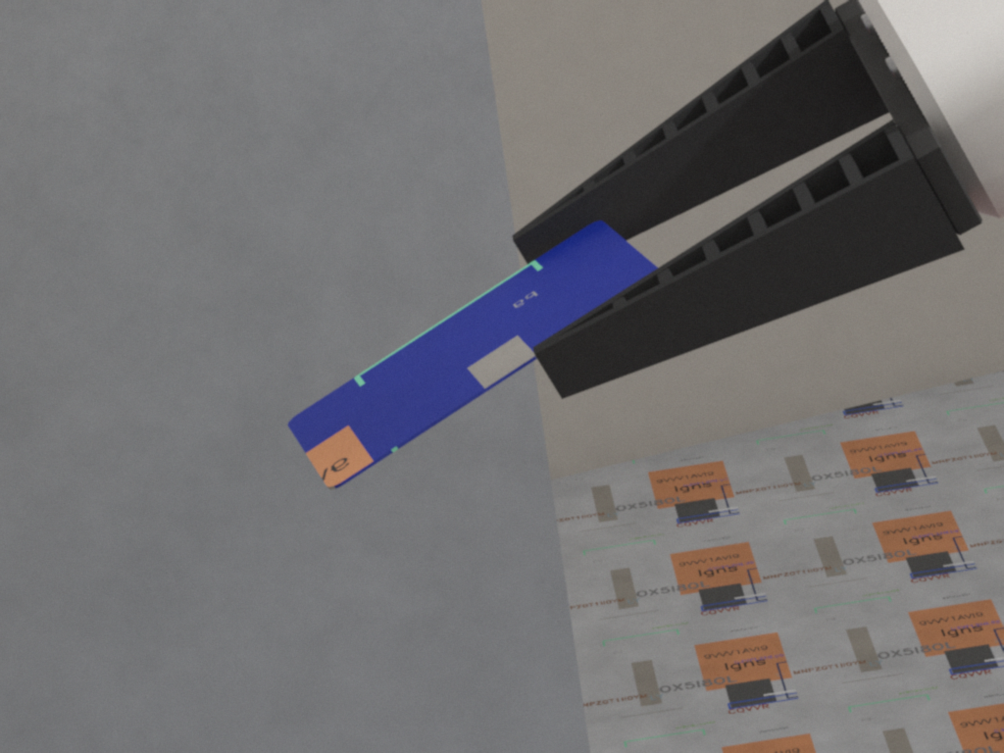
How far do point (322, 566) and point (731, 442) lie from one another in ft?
4.486

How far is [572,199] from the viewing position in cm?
81.8

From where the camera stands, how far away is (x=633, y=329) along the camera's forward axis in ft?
2.443

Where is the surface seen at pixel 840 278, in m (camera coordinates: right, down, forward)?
(0.070, -0.020, 0.732)

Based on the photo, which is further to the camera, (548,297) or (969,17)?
(548,297)

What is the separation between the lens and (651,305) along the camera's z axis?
741mm

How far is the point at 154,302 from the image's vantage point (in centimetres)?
210.5

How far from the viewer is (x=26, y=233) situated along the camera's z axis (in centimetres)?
208.4

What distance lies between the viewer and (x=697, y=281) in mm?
737

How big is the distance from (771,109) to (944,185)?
9.6 centimetres

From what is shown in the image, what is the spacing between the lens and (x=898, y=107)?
0.750 meters

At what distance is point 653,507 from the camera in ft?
11.114

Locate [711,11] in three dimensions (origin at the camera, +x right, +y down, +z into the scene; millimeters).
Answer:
(198, -345, 3357)

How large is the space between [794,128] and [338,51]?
1260 mm

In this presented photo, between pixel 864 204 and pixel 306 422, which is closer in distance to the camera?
pixel 864 204

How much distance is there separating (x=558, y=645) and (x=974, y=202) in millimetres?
1481

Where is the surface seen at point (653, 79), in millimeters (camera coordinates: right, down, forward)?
(143, -281, 3364)

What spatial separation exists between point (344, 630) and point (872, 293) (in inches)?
55.46

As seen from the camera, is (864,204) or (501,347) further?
(501,347)

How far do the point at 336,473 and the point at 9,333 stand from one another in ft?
4.469

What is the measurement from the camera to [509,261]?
2.111 meters
